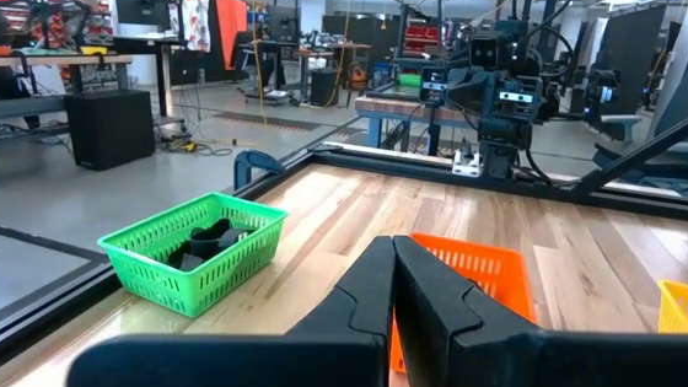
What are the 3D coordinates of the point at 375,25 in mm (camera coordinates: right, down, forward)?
(392, -2093, 4892)

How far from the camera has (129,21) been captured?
3672 mm

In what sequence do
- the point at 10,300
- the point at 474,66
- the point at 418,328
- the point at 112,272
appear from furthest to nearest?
the point at 10,300
the point at 474,66
the point at 112,272
the point at 418,328

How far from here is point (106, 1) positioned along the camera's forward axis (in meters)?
3.640

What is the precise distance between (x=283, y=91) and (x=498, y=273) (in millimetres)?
5421

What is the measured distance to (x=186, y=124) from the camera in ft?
14.860

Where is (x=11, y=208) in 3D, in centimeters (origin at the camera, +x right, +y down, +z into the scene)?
(-209.3, 9.2, 256.5)

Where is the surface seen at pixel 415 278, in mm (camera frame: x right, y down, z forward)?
(14, 17, 79)

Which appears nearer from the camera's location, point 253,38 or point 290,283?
point 290,283

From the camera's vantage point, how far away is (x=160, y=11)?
157.60 inches

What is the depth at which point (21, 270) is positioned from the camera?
194.7 cm

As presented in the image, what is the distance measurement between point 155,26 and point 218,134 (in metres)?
1.210

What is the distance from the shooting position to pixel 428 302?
0.070m

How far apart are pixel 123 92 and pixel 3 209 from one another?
1.349 m

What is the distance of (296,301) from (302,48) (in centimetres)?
511.2

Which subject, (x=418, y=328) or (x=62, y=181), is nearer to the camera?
(x=418, y=328)

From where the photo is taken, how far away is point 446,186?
28.94 inches

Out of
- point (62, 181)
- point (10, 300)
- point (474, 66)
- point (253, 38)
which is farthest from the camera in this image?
point (253, 38)

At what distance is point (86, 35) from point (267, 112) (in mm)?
2149

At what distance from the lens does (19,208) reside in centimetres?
257.1

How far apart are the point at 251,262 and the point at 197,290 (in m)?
0.078

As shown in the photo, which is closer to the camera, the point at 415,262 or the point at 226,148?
the point at 415,262

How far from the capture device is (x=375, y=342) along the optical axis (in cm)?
3.5
